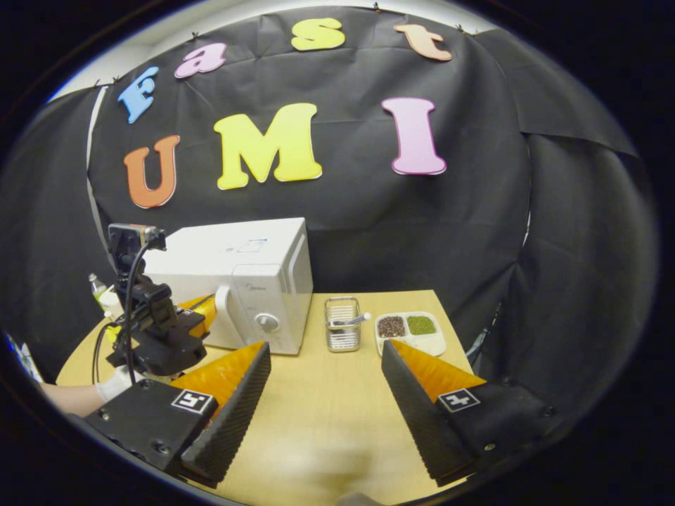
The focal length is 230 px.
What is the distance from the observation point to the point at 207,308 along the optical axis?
0.32 metres

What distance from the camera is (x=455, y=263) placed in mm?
751

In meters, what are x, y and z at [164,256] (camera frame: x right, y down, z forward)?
(-0.407, 0.006, 0.416)

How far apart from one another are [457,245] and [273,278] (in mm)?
655

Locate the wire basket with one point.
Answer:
[342,332]

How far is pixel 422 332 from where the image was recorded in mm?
481

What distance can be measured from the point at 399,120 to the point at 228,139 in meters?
0.56

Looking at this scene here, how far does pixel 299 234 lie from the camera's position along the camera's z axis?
548 mm

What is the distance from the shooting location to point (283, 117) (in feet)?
1.95

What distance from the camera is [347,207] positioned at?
2.324ft

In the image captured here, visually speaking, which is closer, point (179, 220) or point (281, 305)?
point (281, 305)

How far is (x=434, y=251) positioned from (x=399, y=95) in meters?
0.62

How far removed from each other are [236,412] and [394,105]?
2.663 feet

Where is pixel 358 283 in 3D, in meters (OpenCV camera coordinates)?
(0.077, 0.127, 0.818)

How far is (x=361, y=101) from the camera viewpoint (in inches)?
22.13

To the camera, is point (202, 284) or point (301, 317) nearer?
point (202, 284)

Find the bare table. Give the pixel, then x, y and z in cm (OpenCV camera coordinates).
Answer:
(316, 422), at (-2.9, 33.6, 28.6)

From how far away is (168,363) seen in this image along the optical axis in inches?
6.10

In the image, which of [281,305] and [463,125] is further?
[463,125]
